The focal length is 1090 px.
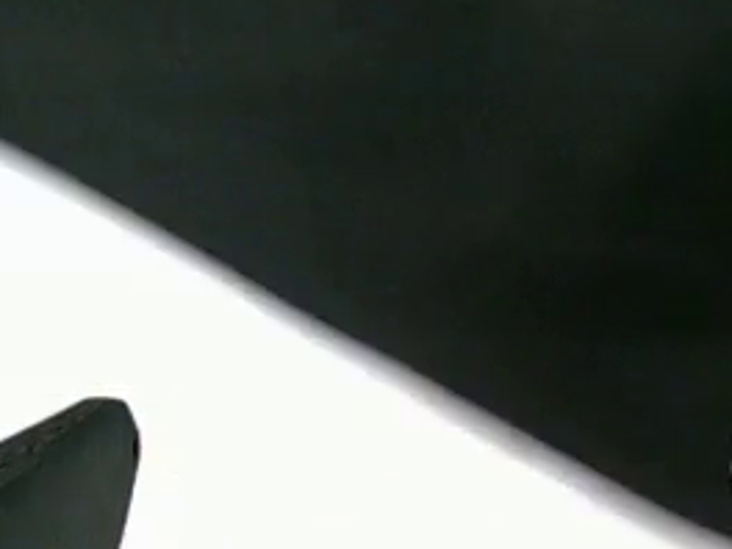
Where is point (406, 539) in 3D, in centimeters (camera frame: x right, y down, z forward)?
(1.2, 7.6, 30.9)

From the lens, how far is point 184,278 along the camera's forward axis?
0.288m

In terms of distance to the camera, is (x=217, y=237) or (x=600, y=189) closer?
(x=600, y=189)

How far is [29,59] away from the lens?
26.9 centimetres

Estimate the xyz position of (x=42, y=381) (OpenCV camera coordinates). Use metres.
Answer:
(-0.094, 0.032, 0.328)

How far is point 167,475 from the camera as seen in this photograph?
0.331 metres

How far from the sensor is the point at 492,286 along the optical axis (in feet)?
0.831

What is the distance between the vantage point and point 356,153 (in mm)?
249

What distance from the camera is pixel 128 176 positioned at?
27.7 centimetres

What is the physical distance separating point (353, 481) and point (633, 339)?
0.097m

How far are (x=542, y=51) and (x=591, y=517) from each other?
5.00 inches

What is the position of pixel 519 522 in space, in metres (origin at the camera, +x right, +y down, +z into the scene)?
(0.042, 0.067, 0.291)

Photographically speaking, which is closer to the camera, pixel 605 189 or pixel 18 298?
pixel 605 189

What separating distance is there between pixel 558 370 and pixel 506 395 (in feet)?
0.056

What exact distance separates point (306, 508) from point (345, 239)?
95 mm

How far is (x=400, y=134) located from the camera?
0.242 m

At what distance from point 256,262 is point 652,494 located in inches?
4.55

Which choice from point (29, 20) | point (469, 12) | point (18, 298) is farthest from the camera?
point (18, 298)

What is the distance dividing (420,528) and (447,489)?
0.019 metres

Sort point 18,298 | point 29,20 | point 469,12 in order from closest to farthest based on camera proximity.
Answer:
point 469,12, point 29,20, point 18,298

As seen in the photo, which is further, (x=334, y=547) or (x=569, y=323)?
(x=334, y=547)

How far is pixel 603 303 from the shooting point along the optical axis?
0.801 feet

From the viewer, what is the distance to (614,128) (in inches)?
8.75
